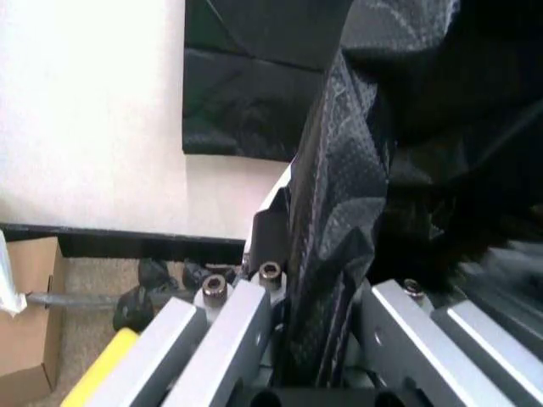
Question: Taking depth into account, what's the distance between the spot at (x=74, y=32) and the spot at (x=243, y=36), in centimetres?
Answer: That's roughly 21.9 cm.

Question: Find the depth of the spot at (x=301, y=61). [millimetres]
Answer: Roughly 398 mm from the viewpoint.

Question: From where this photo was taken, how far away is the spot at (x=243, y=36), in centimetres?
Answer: It's roughly 37.5 cm from the lens.

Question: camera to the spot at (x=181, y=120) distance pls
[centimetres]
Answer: Close to 44.0 cm.

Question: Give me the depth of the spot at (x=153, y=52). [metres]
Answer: I'd estimate 0.382 m.

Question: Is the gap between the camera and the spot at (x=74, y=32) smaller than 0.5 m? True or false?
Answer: true

